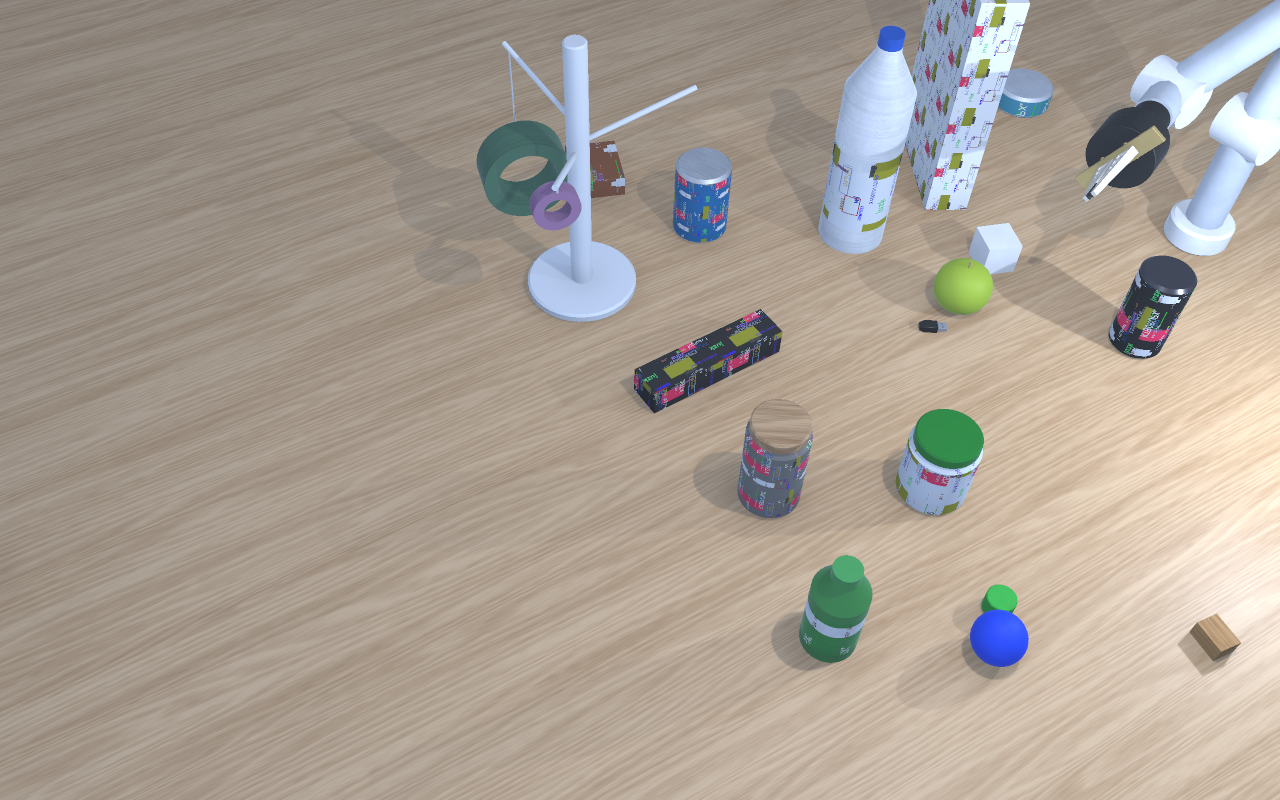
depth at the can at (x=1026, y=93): 1731 mm
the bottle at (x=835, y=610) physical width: 56 mm
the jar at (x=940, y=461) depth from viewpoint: 1212 mm
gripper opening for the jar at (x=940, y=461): 77 mm
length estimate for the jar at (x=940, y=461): 119 mm
